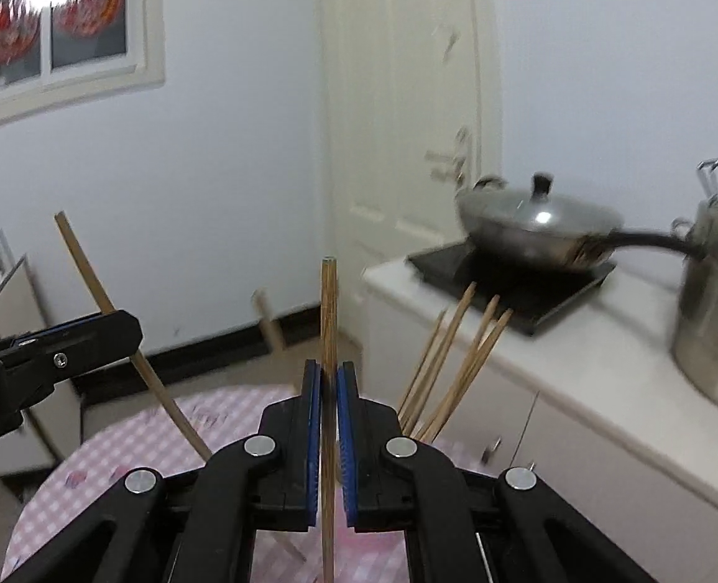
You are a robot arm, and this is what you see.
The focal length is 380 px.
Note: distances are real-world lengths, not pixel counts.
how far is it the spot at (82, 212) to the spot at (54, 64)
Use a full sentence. From the spot at (82, 212) to the spot at (54, 64) it is 66.9 cm.
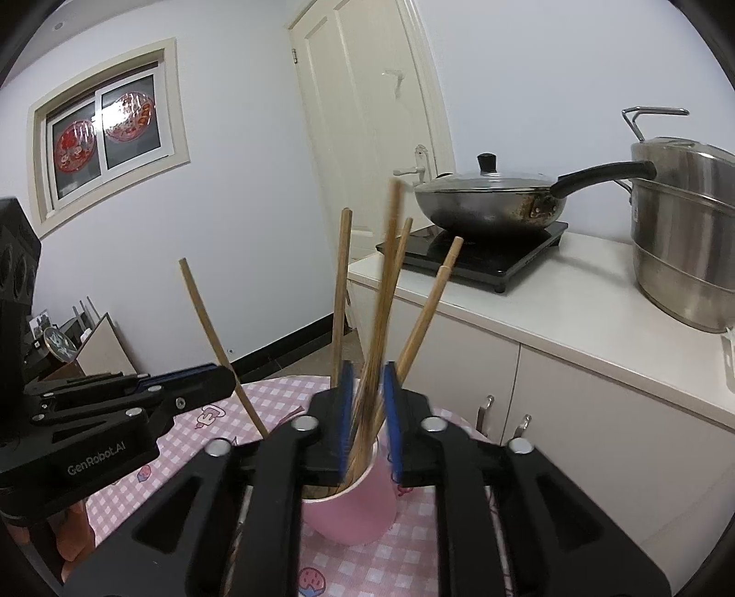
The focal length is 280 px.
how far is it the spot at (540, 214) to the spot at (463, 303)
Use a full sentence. From the spot at (540, 214) to the spot at (463, 303) it is 19.8 cm.
